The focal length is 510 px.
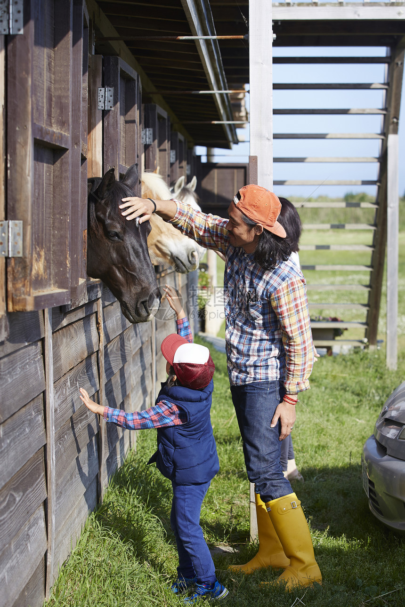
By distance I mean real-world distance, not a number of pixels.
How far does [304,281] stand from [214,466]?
107 centimetres

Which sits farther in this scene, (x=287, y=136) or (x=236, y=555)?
(x=287, y=136)

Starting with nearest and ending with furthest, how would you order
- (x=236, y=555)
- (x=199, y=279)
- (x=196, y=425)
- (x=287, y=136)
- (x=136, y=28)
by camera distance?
(x=196, y=425) → (x=236, y=555) → (x=136, y=28) → (x=287, y=136) → (x=199, y=279)

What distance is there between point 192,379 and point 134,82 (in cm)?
281

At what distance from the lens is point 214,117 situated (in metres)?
7.84

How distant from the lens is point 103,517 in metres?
3.14

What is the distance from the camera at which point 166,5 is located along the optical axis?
3.37 m

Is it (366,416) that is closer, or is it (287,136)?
(366,416)

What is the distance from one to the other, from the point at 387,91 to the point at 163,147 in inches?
150

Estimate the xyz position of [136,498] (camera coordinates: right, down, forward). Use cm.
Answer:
(-44, 129, 340)

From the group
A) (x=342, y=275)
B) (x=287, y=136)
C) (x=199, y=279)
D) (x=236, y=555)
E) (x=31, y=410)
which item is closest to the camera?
(x=31, y=410)

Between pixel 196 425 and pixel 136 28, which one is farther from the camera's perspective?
pixel 136 28

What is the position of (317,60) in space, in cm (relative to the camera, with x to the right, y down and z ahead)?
(163, -343, 723)

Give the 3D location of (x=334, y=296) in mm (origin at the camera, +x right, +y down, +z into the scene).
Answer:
(4816, -267, 18703)

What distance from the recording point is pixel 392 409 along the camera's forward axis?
328 centimetres

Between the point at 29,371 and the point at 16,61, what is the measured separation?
3.86 feet

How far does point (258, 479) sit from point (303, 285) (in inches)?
41.5

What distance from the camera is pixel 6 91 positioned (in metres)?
1.79

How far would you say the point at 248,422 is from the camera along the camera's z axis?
2730 millimetres

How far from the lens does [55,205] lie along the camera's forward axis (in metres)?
2.24

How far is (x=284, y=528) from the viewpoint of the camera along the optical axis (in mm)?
2641

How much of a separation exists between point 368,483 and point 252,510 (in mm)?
744

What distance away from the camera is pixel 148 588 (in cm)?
256
